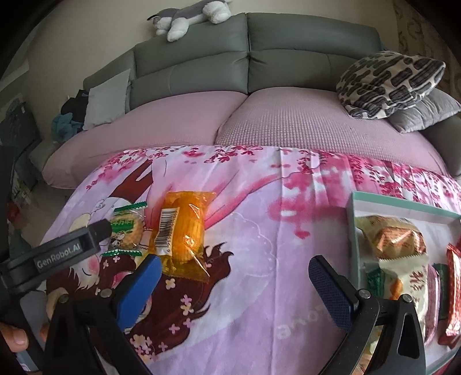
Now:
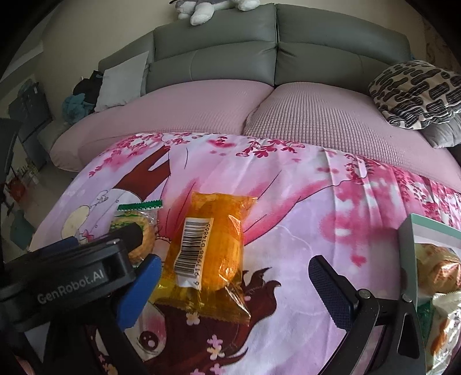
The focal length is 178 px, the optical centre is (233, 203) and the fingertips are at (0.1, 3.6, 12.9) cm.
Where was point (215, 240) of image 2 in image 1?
[180, 221]
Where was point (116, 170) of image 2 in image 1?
[109, 183]
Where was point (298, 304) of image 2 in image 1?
[248, 268]
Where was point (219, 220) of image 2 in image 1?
[183, 208]
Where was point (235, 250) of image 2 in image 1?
[195, 228]
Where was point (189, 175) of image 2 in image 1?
[167, 181]
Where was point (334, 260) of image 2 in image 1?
[278, 235]
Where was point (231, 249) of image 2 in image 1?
[192, 227]
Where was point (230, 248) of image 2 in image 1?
[191, 226]
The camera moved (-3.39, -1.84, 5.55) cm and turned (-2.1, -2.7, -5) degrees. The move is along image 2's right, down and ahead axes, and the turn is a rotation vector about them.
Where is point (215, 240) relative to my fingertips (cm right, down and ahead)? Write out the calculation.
Same point in image 1: (180, 221)
Lens distortion: small
Corrected for the turn = (180, 221) rotated by (2.1, 2.7, 5) degrees = (188, 210)
Parallax in y = 210 − 240 = -30 px
Pixels from centre = 210 − 203 = 7 px
Depth = (focal length × move down − pixels from centre × move ahead) ÷ parallax = (178 × (-1.84) − 7 × 5.55) ÷ (-30) = (-327.52 − 38.85) ÷ (-30) = -366.37 ÷ (-30) = 12.2 cm
Right of the camera = (x − centre x) × depth ÷ focal length = (215 − 233) × 12.2 ÷ 178 = -1.2 cm
Down from the camera = (y − centre y) × depth ÷ focal length = (240 − 203) × 12.2 ÷ 178 = 2.5 cm
Offset = (right, down, depth) − fingertips = (-1.2, 2.5, 12.2) − (0.1, 3.6, 12.9) = (-1.3, -1.1, -0.7) cm
Between the fingers? maybe
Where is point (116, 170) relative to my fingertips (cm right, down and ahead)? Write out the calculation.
Same point in image 1: (109, 183)
Lens distortion: too large to triangulate
Depth by eye ≈ 25.1 cm
Right of the camera ≈ -20.0 cm
Down from the camera ≈ -5.6 cm
Offset = (right, down, depth) − fingertips = (-20.0, -5.6, 25.1) − (0.1, 3.6, 12.9) = (-20.1, -9.2, 12.2) cm
Between the fingers? no
